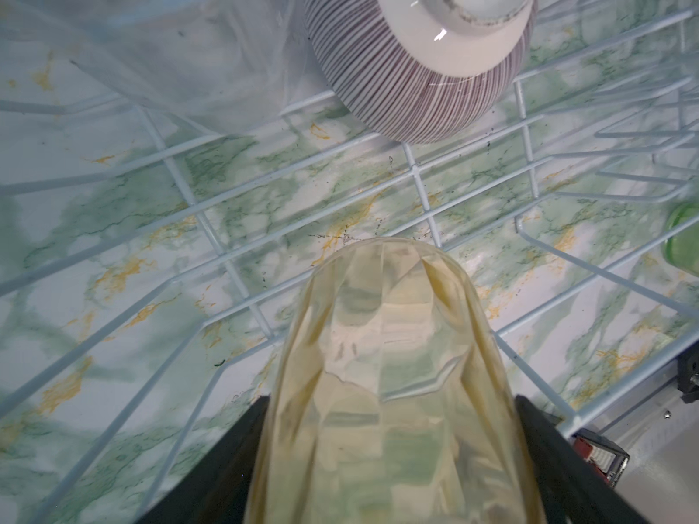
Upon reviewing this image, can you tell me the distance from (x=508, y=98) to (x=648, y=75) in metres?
0.14

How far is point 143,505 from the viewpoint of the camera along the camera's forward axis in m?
0.21

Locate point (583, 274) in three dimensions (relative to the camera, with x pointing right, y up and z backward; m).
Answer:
(0.211, -0.011, -0.237)

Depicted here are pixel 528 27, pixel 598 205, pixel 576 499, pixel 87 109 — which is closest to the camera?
pixel 576 499

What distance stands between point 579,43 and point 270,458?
0.29 m

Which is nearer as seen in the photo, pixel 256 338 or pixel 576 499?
pixel 576 499

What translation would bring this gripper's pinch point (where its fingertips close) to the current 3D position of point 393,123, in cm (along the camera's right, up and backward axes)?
(0.8, 10.7, -3.9)

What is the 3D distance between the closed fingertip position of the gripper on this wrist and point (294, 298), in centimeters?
11.3

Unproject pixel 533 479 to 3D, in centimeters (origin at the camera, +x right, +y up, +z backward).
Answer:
(4.7, -5.2, -7.2)

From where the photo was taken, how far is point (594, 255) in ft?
0.77

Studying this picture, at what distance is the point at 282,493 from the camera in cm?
6.6

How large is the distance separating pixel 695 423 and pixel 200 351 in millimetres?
563

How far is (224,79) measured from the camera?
0.09m

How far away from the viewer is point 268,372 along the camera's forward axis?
20.6 cm

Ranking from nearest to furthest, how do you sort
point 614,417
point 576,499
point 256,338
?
point 576,499 → point 256,338 → point 614,417

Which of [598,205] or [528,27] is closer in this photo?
[528,27]

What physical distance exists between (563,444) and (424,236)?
14.5 centimetres

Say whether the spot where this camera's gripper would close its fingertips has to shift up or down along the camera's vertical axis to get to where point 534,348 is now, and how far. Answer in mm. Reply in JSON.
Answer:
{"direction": "down", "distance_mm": 28}

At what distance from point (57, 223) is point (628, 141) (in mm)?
384

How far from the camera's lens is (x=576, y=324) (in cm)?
25.0

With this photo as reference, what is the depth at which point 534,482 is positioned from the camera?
2.81 inches

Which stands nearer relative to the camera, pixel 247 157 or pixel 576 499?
pixel 576 499

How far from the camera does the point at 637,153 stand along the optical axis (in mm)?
211

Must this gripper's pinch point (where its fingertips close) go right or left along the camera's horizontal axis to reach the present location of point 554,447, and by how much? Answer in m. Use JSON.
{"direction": "right", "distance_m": 0.037}

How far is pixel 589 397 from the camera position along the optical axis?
27.8 cm

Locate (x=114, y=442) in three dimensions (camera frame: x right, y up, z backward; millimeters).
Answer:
(-134, -97, -201)

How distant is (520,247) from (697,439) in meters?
0.41
